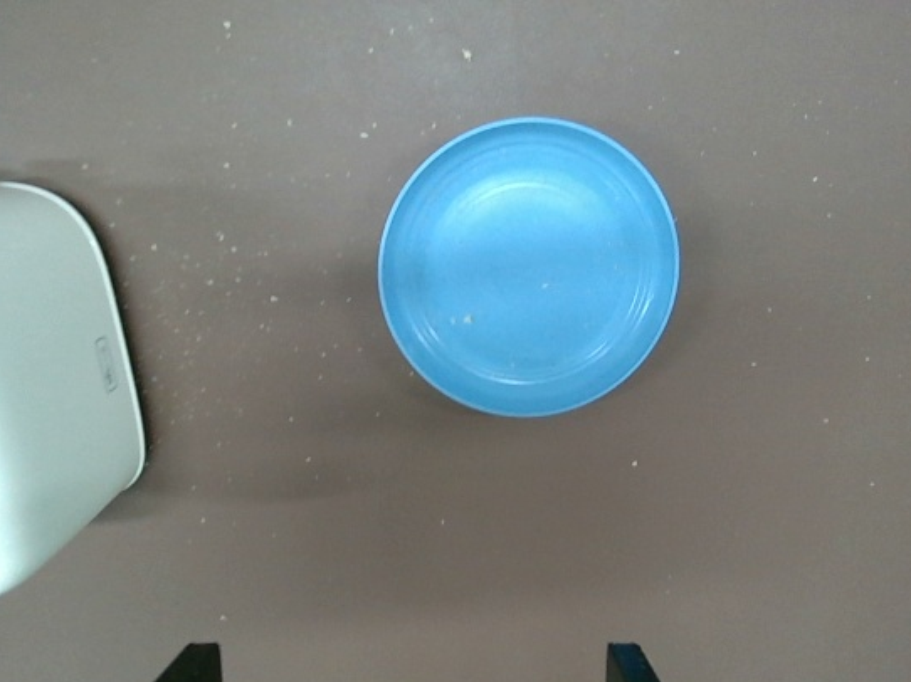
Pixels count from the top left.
**Say the gripper slides left. Does it end up farther from the blue plate at pixel (x=528, y=261)? Answer yes or no.**
Yes

**Toward the blue plate at pixel (x=528, y=261) in the image: is the white toaster moved up or down?**
Up

**left or right: which way does the blue plate at pixel (x=528, y=261) go to reach the white toaster?**
Left

**Suppose the gripper extends 700 millimeters forward. Do the fingertips end up beyond the point level with the blue plate at pixel (x=528, y=261)? Answer yes or no.**
Yes

